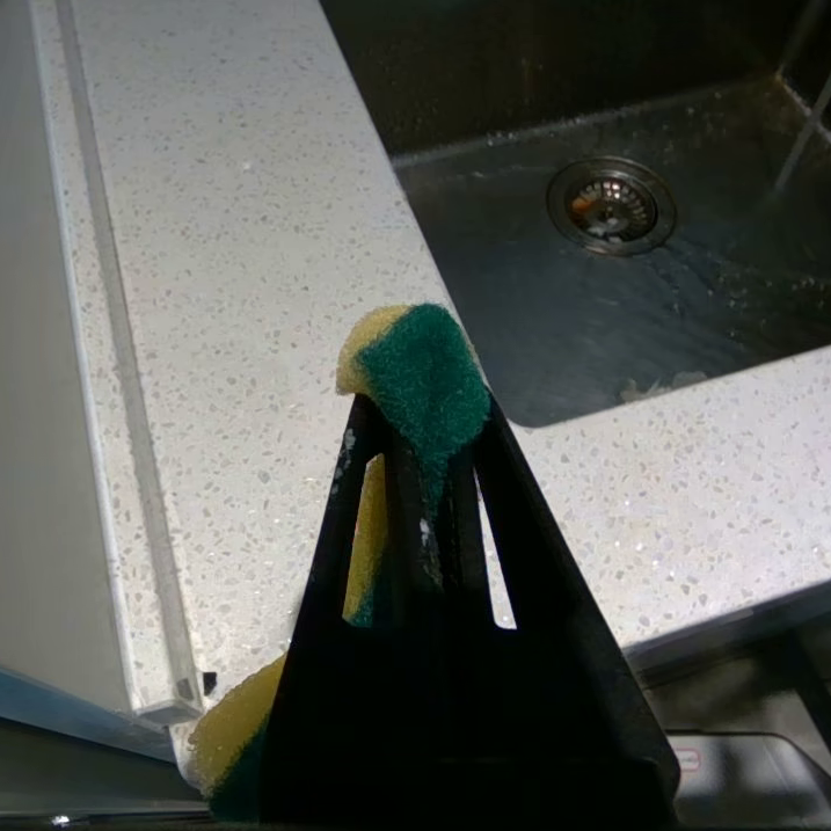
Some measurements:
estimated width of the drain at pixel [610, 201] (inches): 4.7
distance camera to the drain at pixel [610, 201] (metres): 0.712
